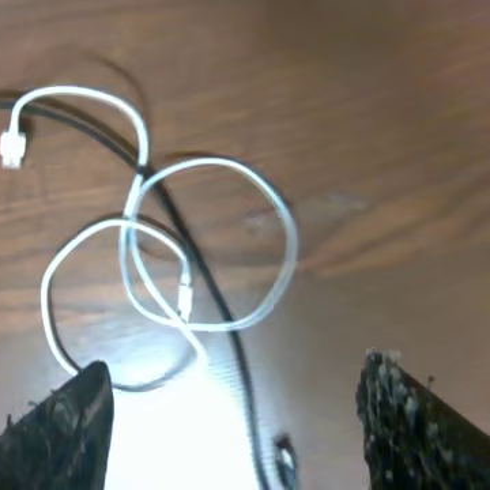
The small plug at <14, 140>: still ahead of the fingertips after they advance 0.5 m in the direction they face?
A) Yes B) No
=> B
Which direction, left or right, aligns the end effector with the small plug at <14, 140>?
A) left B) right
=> A
